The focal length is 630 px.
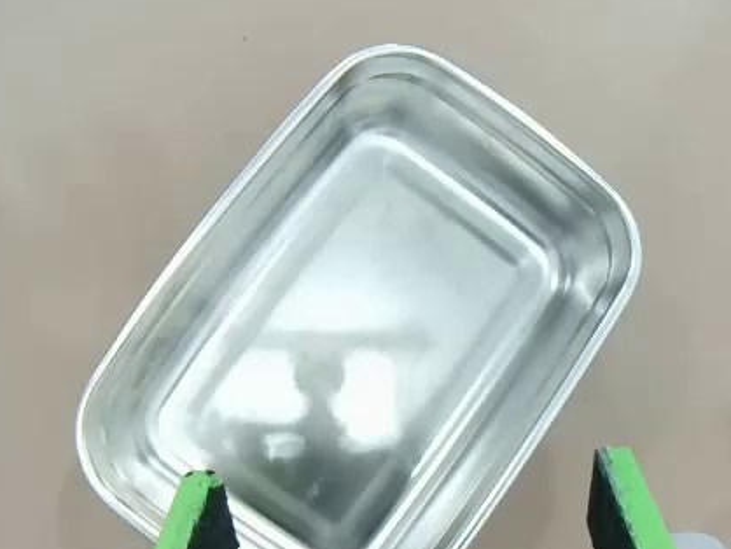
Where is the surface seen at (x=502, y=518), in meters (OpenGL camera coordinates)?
(0.056, -0.100, -0.243)

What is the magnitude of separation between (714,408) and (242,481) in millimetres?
212

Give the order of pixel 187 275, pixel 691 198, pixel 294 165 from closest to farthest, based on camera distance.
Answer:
pixel 187 275
pixel 294 165
pixel 691 198

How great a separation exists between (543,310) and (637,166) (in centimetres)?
8.6

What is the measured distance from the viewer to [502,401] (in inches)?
9.75

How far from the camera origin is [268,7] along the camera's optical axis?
27.4cm

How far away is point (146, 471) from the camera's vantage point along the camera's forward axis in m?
0.235

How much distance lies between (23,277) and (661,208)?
286 millimetres

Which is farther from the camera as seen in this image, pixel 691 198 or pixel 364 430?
pixel 691 198

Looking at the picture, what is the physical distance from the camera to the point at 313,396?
0.245 metres

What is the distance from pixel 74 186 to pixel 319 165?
0.349 ft

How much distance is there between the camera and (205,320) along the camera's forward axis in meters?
0.248

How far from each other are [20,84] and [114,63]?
4.8cm

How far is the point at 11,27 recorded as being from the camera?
0.869ft

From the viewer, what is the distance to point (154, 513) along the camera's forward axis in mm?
226

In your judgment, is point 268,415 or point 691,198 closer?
point 268,415

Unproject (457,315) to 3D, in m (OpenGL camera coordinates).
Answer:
(0.037, -0.016, -0.255)

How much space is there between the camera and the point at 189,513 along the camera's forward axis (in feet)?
0.384

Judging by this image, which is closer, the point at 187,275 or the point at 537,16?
the point at 187,275

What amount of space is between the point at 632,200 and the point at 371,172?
4.69 inches

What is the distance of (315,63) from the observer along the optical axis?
0.271 m

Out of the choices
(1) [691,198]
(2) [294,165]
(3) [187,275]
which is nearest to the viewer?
(3) [187,275]

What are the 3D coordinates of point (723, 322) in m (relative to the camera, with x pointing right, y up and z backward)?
(0.167, -0.020, -0.266)
